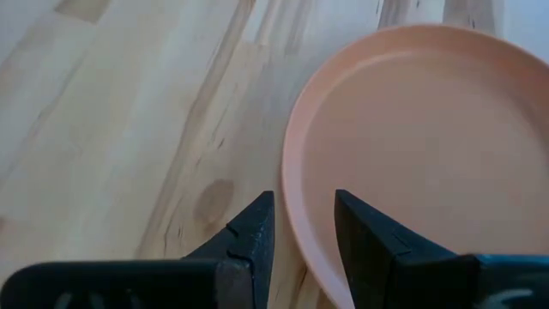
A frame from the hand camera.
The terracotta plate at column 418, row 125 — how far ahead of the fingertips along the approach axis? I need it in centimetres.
7.5 cm or so.
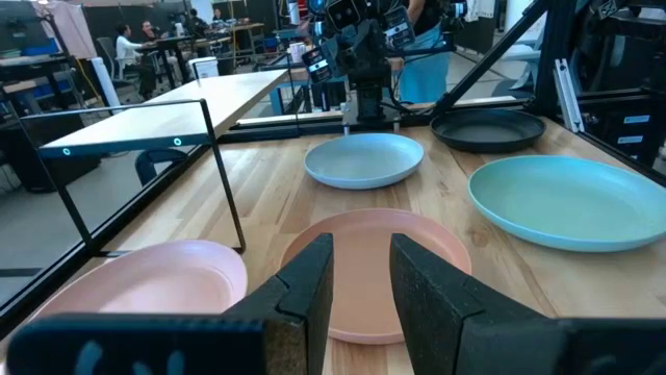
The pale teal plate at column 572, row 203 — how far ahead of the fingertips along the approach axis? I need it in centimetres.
28.5 cm or so.
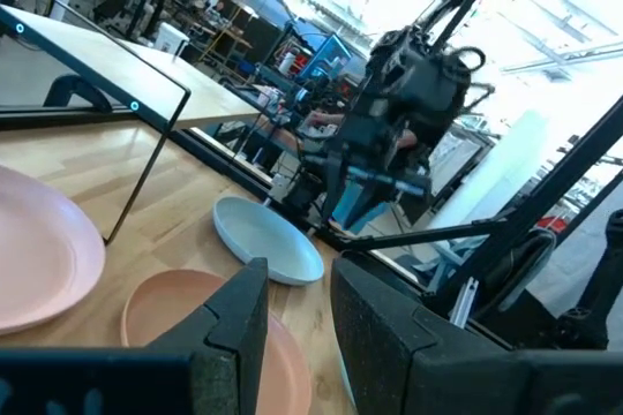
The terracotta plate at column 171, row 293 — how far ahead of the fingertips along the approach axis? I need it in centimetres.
23.0 cm or so.
